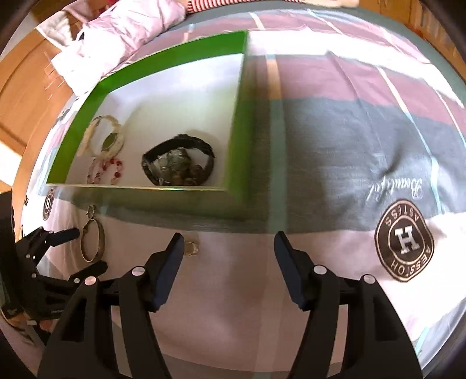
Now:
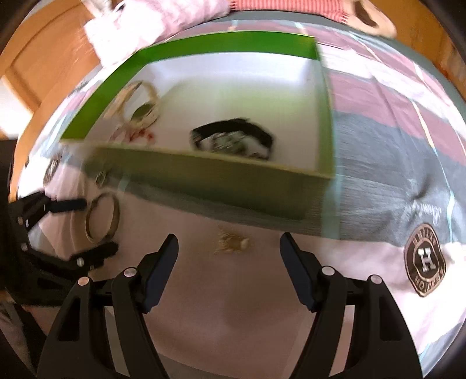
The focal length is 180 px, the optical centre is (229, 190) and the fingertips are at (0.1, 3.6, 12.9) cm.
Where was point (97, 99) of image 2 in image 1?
[72, 134]
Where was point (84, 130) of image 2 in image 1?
[64, 172]
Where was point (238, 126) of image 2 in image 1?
[180, 143]
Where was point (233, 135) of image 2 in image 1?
[173, 155]
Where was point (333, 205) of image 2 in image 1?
[279, 200]
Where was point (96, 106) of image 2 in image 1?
[72, 141]
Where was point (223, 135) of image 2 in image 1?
[165, 156]
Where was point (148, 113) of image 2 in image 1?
[114, 142]
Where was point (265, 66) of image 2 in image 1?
[211, 70]
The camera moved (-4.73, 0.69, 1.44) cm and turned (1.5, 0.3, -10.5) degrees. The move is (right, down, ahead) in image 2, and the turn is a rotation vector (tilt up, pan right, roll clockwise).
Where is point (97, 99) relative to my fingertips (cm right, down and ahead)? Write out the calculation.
Same point in image 1: (72, 134)
Lens distortion: too large to triangulate
Depth by eye ≈ 17.4 cm
Right of the camera ≈ -18.4 cm
Down from the camera ≈ -12.5 cm
Offset = (right, down, depth) - fingertips = (-18.4, -12.5, 17.4) - (0.1, 3.6, 12.9) = (-18.5, -16.1, 4.5) cm
If I closed now, would that point be between the fingertips? no
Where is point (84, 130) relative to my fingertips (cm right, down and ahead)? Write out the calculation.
Same point in image 1: (64, 172)
Lens distortion: too large to triangulate
Depth by eye ≈ 17.2 cm
Right of the camera ≈ -19.4 cm
Down from the camera ≈ -8.0 cm
Offset = (right, down, depth) - fingertips = (-19.4, -8.0, 17.2) - (0.1, 3.6, 12.9) = (-19.5, -11.6, 4.3) cm
If I closed now, would that point be between the fingertips? no
